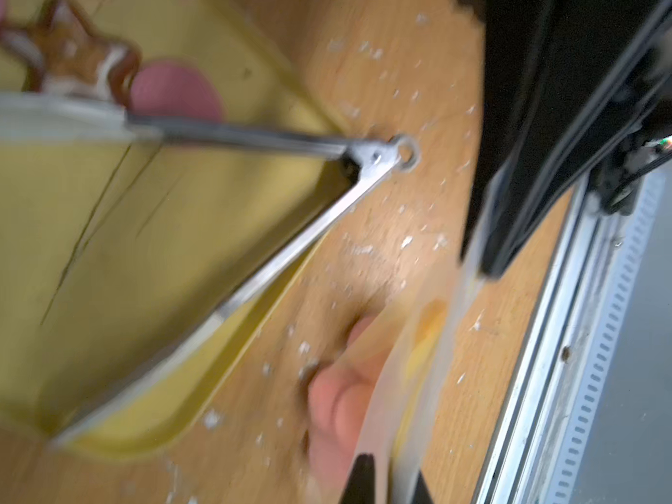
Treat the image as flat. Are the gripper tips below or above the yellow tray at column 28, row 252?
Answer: below
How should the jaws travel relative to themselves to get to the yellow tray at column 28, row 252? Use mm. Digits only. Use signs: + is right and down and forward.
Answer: -168, -30, +85
